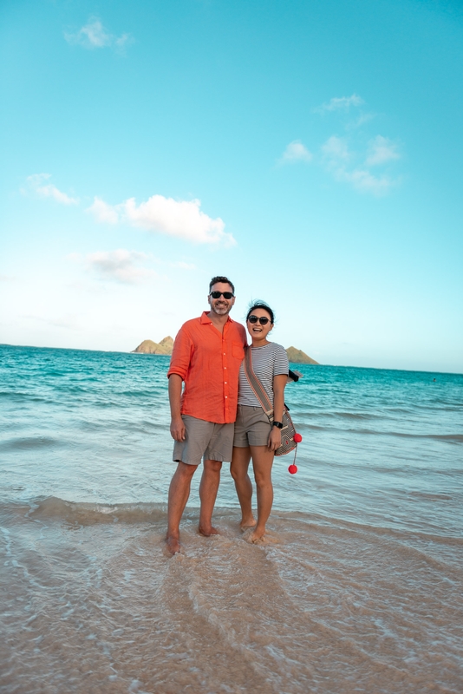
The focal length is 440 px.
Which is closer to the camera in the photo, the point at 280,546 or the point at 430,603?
the point at 430,603

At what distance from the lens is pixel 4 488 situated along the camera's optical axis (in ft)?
16.4

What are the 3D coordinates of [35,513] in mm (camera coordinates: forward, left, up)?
(4383, 1942, -1650)

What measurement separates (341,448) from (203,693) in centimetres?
741

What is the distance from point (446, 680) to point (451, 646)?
1.06ft

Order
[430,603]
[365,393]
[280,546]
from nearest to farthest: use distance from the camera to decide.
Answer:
[430,603] < [280,546] < [365,393]

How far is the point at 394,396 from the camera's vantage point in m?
28.7

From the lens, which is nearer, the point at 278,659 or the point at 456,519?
the point at 278,659

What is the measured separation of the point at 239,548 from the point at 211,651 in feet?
4.86

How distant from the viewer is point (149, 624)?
2.59 m

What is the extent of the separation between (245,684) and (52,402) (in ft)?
43.2

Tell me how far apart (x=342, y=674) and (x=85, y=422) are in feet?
30.1

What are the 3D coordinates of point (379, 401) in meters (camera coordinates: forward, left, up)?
(23.30, -7.77, -2.85)

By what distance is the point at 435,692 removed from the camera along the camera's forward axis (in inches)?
82.6

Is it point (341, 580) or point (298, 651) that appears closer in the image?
point (298, 651)

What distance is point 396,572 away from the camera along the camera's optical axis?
3.48 metres

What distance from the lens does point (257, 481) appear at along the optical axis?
13.6 ft

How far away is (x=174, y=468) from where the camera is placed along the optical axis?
21.9 feet

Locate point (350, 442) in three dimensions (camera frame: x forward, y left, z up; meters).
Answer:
(9.91, -2.67, -2.14)

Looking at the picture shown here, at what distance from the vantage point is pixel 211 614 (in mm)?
2699

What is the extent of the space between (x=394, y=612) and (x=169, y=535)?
1951 millimetres

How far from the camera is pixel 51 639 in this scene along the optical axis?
7.88ft

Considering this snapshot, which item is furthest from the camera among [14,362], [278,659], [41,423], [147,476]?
[14,362]
